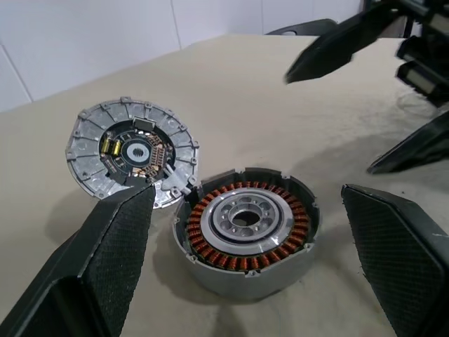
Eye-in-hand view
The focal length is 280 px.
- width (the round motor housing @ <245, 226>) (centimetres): 9
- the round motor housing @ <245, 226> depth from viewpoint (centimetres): 18
